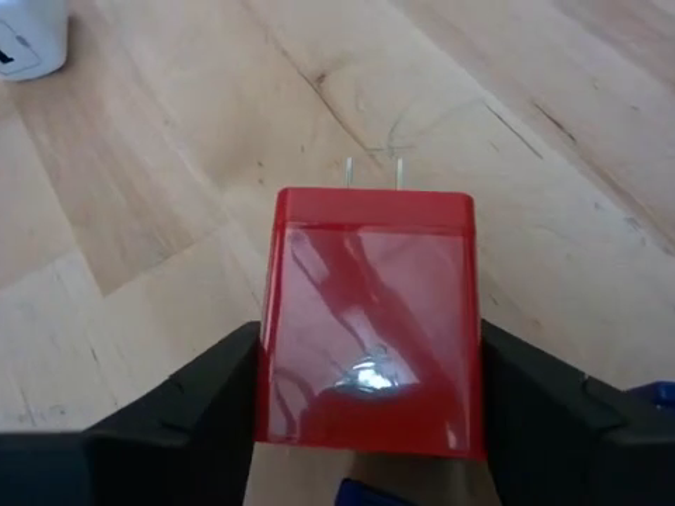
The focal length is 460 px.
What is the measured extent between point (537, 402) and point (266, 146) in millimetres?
106

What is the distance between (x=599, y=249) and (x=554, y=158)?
0.101ft

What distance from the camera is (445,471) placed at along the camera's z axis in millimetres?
103

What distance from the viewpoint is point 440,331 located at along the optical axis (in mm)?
88

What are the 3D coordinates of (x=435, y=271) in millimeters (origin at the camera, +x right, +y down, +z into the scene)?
(20, 4, 92)

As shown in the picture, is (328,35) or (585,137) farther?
(328,35)

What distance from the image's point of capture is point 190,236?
0.131m

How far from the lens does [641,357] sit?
0.365 feet

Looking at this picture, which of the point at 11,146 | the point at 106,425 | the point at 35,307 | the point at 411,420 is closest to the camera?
the point at 106,425

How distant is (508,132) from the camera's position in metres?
0.141

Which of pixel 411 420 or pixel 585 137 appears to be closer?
pixel 411 420

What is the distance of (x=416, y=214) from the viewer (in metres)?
0.097

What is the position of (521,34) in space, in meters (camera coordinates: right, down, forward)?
(0.063, -0.075, 0.158)

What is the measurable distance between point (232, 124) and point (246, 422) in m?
0.099

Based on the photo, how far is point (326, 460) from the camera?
0.344ft

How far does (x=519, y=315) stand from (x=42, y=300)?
13.0cm

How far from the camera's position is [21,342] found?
0.395 feet

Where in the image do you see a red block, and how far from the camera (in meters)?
(371,338), 0.088 meters
